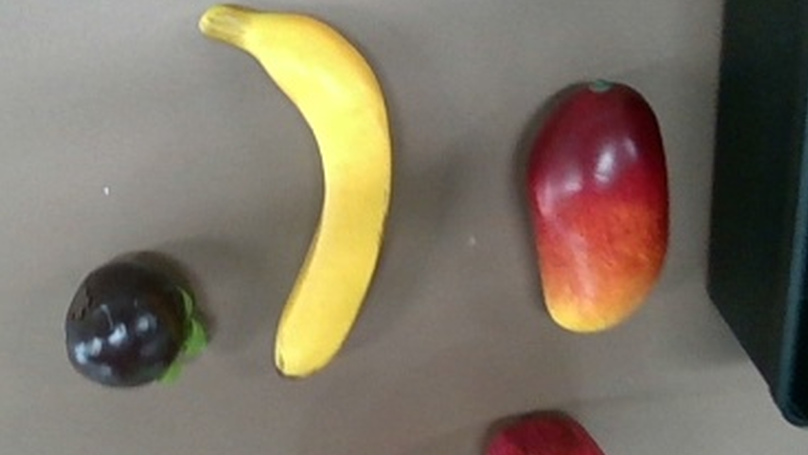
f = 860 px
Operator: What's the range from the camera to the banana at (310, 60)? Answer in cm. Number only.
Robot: 38.3
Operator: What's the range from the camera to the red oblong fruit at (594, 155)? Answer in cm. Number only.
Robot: 37.3
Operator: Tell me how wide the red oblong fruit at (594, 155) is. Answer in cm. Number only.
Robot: 6.0
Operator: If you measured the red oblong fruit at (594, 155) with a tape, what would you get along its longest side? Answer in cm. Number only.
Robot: 11.8
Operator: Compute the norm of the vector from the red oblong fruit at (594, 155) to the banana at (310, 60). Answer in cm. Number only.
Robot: 13.2
